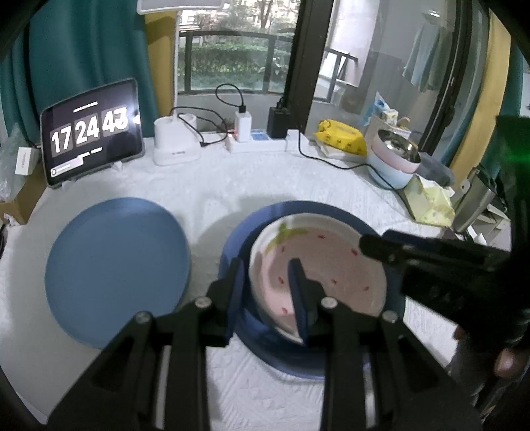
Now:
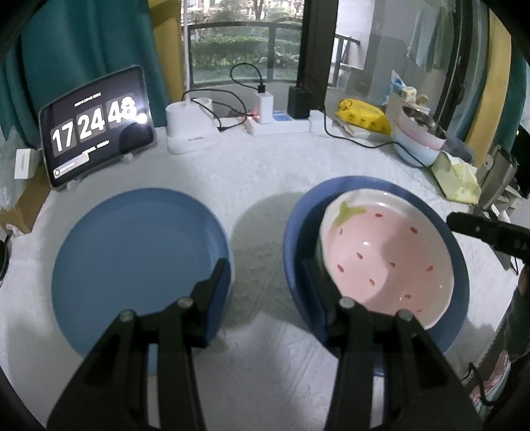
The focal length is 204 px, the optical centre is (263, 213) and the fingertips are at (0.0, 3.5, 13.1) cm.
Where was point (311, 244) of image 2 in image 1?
[247, 261]
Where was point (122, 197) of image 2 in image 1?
[108, 203]
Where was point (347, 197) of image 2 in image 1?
[287, 220]
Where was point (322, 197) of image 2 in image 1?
[266, 219]
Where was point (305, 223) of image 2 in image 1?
[246, 241]
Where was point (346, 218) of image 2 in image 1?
[288, 238]
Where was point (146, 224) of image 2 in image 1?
[127, 229]
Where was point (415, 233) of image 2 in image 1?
[355, 255]
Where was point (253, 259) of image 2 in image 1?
[211, 265]
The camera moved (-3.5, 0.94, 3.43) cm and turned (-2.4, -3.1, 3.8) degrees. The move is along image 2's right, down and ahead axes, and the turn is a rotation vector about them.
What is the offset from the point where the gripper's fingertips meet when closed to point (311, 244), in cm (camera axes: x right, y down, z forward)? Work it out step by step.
Match in image 1: (247, 261)
Lens distortion: small
Without the rotation = (247, 261) rotated by (2.4, 3.1, -3.8) degrees = (261, 253)
Shift in x = 261 - 311 = -50 px
Pixels from centre = 261 - 263 = -2 px
Depth = (focal length * move right - pixels from centre * move ahead) / shift = (204 * (-3.5) - (-2) * 3.43) / (-50) = (-714 - (-6.86)) / (-50) = -707.14 / (-50) = 14.1 cm
Right of the camera ≈ 3.5 cm
Down from the camera ≈ 2.2 cm
From the fingertips = (right, down, depth) - fingertips = (3.5, 2.2, 14.1) - (0.0, 3.5, 13.1) = (3.5, -1.3, 1.0) cm
Would closing now pinch that exact spot? maybe
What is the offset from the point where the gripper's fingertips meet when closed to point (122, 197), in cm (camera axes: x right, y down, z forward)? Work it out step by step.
Match in image 1: (108, 203)
Lens distortion: too large to triangulate
Depth by eye ≈ 19.7 cm
Right of the camera ≈ -16.5 cm
Down from the camera ≈ -2.0 cm
From the fingertips = (right, down, depth) - fingertips = (-16.5, -2.0, 19.7) - (0.0, 3.5, 13.1) = (-16.5, -5.5, 6.6) cm
Would closing now pinch that exact spot? no
